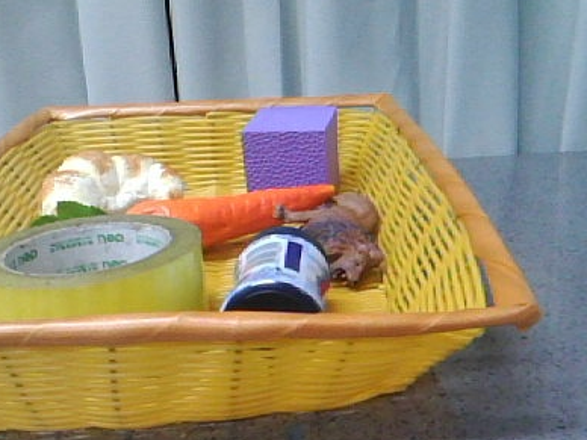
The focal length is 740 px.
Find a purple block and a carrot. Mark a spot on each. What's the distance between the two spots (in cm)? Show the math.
Purple block: pixel (291, 148), depth ≈ 51.0 cm
Carrot: pixel (229, 210), depth ≈ 47.0 cm
Offset in the image plane ≈ 6.2 cm
Depth offset = 51.0 - 47.0 = 4.0 cm
Distance = sqrt(offset in the image plane^2 + depth offset^2) = sqrt(6.2^2 + 4.0^2) = 7.4 cm
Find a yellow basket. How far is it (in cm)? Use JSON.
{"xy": [152, 368], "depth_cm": 27.1}
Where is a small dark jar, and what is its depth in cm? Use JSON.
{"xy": [279, 272], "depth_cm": 32.3}
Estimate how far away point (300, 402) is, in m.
0.303
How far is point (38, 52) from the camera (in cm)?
72.3
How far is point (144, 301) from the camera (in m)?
0.322
